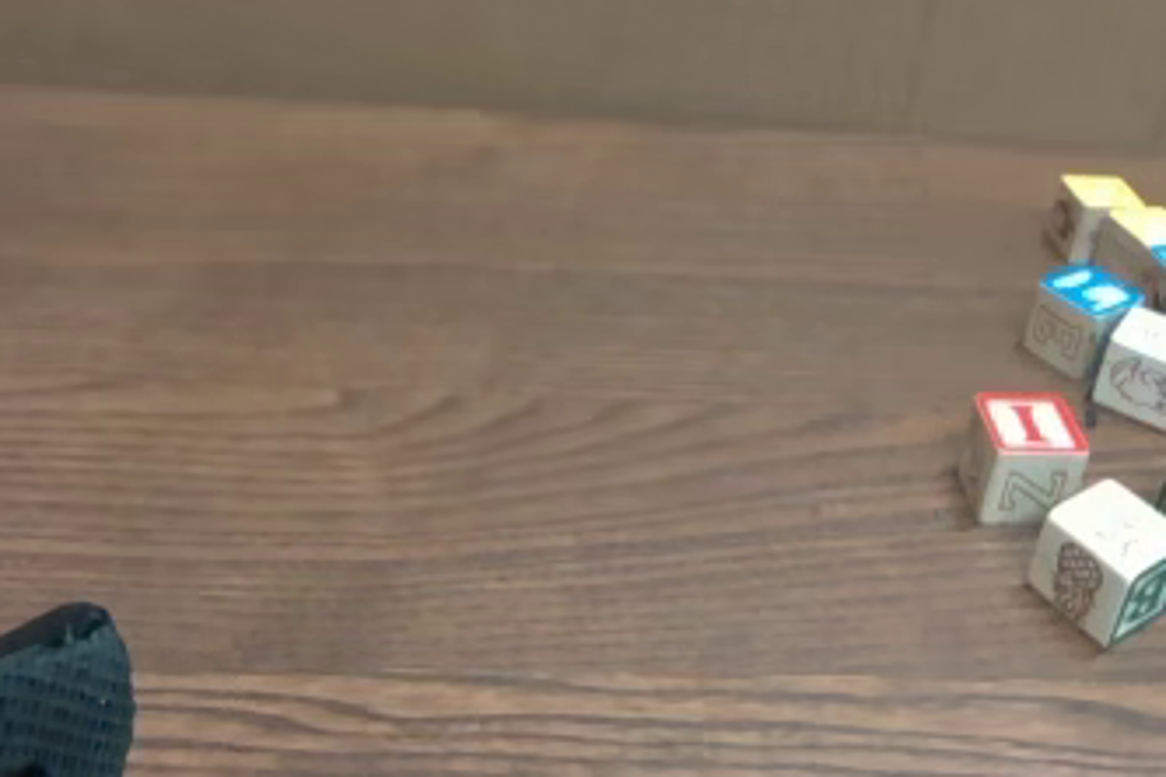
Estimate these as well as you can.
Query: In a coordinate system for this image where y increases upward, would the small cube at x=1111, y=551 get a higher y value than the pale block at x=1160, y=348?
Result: no
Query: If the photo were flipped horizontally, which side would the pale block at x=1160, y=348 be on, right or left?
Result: left
